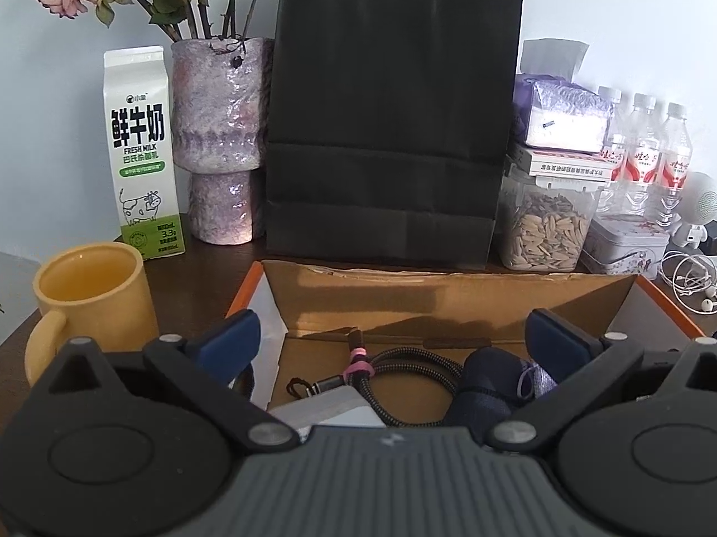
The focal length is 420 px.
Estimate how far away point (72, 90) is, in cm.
49.8
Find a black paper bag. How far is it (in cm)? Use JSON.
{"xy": [391, 117], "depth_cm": 41.9}
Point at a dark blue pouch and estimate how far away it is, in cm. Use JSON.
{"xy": [480, 390], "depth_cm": 22.7}
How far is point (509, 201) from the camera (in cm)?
45.2
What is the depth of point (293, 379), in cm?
27.7
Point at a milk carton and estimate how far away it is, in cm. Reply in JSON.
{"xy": [143, 150], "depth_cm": 37.2}
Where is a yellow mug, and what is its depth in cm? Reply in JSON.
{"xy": [92, 301], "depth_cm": 21.7}
